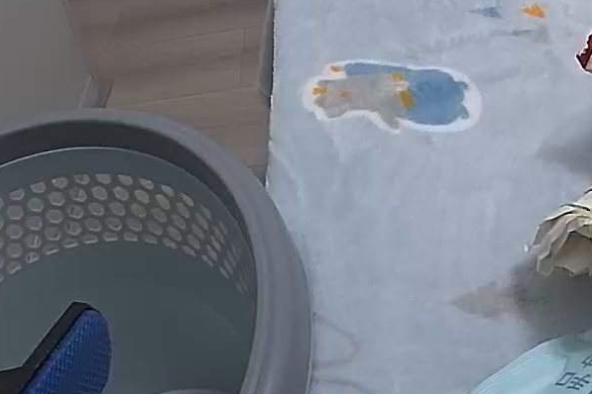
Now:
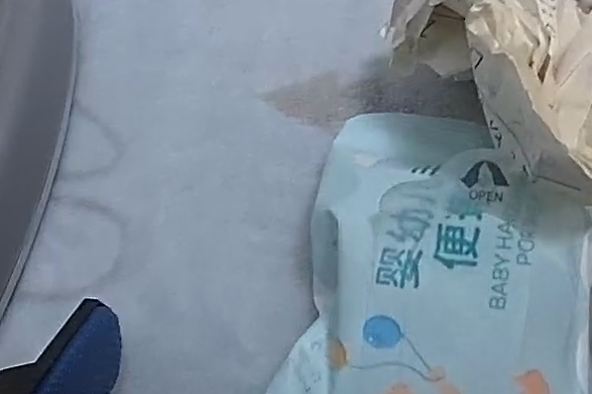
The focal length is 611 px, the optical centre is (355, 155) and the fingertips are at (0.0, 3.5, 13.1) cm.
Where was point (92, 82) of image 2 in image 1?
[323, 300]
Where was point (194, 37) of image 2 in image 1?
[391, 268]
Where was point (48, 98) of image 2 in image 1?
[304, 314]
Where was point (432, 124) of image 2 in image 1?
[566, 308]
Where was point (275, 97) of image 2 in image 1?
[456, 302]
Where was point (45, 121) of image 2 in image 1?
[304, 330]
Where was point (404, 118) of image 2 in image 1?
[544, 305]
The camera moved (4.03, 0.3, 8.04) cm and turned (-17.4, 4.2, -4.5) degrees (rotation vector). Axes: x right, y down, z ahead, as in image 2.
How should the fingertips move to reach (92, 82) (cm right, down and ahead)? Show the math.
Match in image 1: (323, 300)
Lens distortion: too large to triangulate
Depth ≈ 15.4 cm
Right of the camera ≈ -7.1 cm
Down from the camera ≈ -2.0 cm
From the fingertips = (right, down, depth) - fingertips = (-7.1, -2.0, 15.4) - (0.0, 3.5, 13.1) = (-7.1, -5.5, 2.3) cm
Between the fingers? no
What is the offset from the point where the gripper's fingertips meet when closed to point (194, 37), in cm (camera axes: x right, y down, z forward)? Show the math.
Match in image 1: (391, 268)
Lens distortion: small
Without the rotation = (391, 268) rotated by (17.4, -4.2, 4.5) degrees = (344, 82)
Parallax in x = 344 - 194 = 150 px
Pixels from centre = 344 - 355 = -11 px
Depth = (focal length · move right - pixels from centre · move ahead) / parallax = (611 · 4.03 - (-11) · 8.04) / 150 = (2462.33 - (-88.44)) / 150 = 2550.77 / 150 = 17.0 cm
Right of the camera ≈ -4.6 cm
Down from the camera ≈ -3.4 cm
From the fingertips = (right, down, depth) - fingertips = (-4.6, -3.4, 17.0) - (0.0, 3.5, 13.1) = (-4.6, -6.9, 3.9) cm
Between the fingers? no
